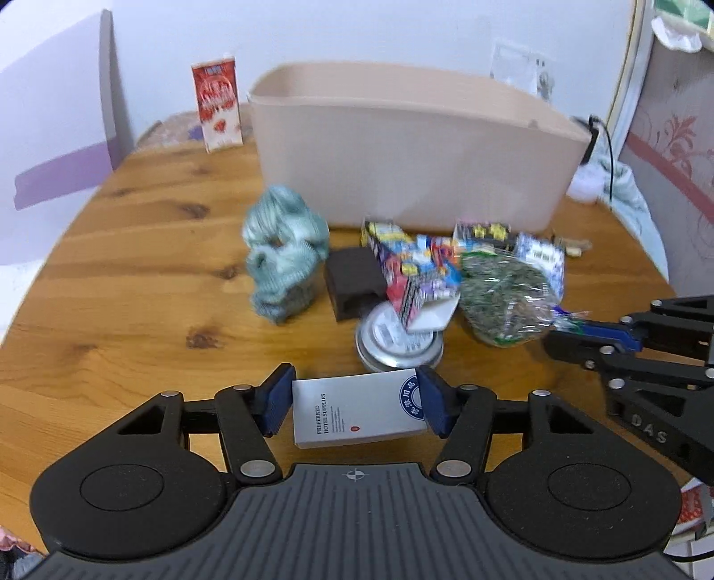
Checking: how far is the spot at x=312, y=361 from my camera right now? Tell me briefly.
Answer: It's about 19.7 cm away.
Please identify which of the spot at x=298, y=137 and the spot at x=456, y=80 is nearest the camera. Tell me briefly.
Answer: The spot at x=298, y=137 is the nearer one.
Let me know the depth of the spot at x=424, y=239. Tell me briefly.
Answer: It's roughly 24.5 cm from the lens.
What is the distance between the camera and the spot at x=428, y=179? Tell me briefly.
Answer: It's roughly 23.2 cm from the lens.
Camera distance of the spot at x=72, y=279? Tell me briefly.
Answer: I'd say 23.2 cm.
30 cm: is the spot at x=100, y=315 farther than that from the camera?
Answer: No
